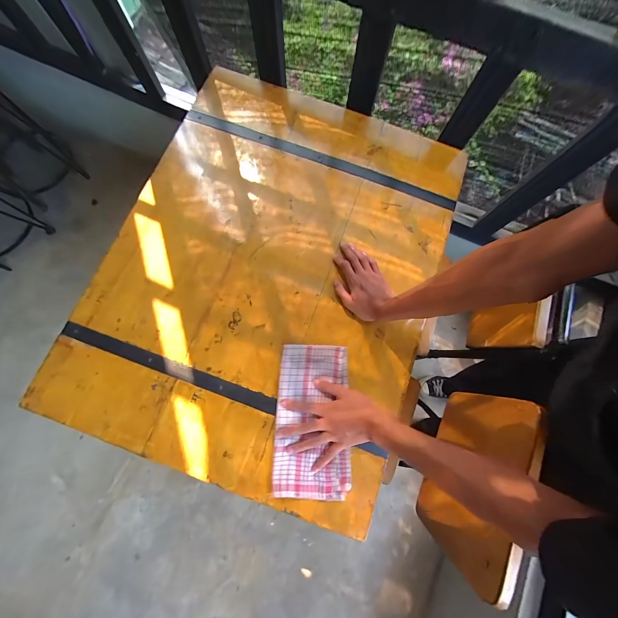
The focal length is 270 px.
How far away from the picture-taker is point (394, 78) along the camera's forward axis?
88.5 centimetres

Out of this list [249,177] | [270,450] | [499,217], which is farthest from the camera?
[499,217]

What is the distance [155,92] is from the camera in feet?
3.458

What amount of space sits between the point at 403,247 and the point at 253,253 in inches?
13.35

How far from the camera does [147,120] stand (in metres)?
1.227

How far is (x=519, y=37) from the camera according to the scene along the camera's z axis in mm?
496

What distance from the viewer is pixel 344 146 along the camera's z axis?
0.657m

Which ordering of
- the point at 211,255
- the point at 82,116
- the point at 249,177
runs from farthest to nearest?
1. the point at 82,116
2. the point at 249,177
3. the point at 211,255

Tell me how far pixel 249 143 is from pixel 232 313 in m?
0.417

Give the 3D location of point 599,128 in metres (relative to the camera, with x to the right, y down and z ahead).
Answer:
(0.633, -0.393, 0.579)

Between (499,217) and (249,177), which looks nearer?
(249,177)

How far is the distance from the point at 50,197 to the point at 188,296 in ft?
4.690

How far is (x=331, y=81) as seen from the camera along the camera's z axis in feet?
3.302

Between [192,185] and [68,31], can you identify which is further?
[68,31]

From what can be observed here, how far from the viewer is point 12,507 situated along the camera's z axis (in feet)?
3.529

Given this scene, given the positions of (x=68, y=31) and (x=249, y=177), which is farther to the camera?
(x=68, y=31)

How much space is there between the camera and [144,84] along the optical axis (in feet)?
3.425

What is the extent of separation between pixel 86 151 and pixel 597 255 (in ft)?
6.655

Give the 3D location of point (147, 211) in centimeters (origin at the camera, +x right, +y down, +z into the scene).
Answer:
(-36.5, -22.1, 60.1)

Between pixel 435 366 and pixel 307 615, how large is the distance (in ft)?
3.904

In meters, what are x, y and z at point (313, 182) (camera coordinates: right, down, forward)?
(0.010, -0.301, 0.631)

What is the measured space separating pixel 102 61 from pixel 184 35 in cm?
45.7

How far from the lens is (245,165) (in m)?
0.639
